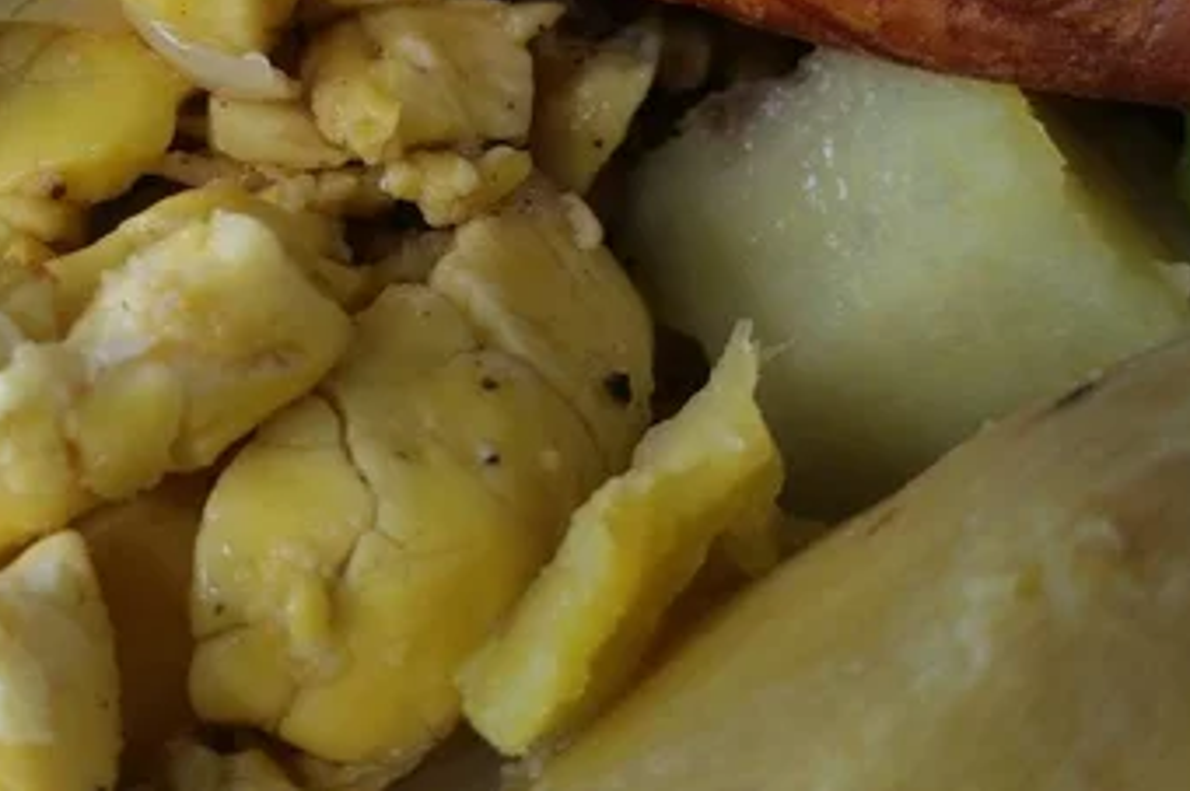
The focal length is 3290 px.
> Depth reading at the yellow food chunk seen at (1, 393) (inches)? Answer in a sentence.
That's 8.5 inches.
> From where this photo was taken, how far away is the food portion seen at (901, 264) (inches)? Tell me briefly.
Close to 9.7 inches.
> Width across the yellow ackee fruit seen at (383, 537), please. (in inches) Tell me briefly.
About 0.8 inches.
